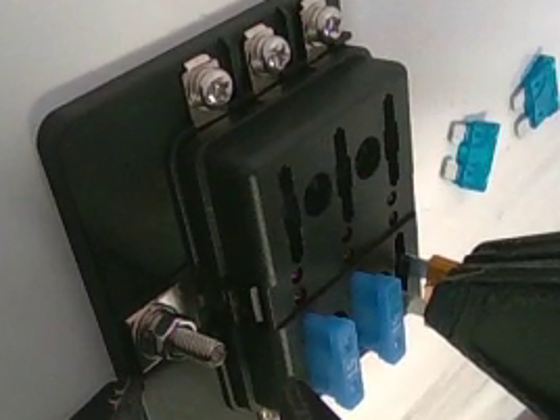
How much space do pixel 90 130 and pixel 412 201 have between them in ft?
0.23

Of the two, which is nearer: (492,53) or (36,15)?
(36,15)

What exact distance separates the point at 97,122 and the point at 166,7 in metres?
0.02

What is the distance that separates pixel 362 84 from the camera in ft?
0.48

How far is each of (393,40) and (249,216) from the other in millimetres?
73

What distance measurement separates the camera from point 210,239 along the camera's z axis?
0.14m

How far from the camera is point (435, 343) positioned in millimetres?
235

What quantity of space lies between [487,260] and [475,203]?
8.2 cm

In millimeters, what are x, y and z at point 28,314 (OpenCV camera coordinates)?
(-40, 16, 125)

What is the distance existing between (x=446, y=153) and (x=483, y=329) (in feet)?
0.24

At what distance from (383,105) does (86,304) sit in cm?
6.3

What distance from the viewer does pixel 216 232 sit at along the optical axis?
135 millimetres

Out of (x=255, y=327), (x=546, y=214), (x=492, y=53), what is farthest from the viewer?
(x=546, y=214)

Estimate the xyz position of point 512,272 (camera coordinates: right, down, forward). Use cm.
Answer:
(4.0, 1.1, 14.6)

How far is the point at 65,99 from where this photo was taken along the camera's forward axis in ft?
0.40

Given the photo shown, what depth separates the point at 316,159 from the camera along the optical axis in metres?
0.14

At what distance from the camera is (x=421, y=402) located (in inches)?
9.25

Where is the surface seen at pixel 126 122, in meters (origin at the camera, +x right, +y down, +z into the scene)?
(-0.024, -0.013, 0.125)

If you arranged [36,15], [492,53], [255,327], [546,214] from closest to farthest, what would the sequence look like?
[36,15] → [255,327] → [492,53] → [546,214]

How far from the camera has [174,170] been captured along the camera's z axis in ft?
0.44

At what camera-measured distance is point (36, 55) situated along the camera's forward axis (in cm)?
11.7

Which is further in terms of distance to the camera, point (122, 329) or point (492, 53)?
point (492, 53)

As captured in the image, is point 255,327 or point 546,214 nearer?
point 255,327
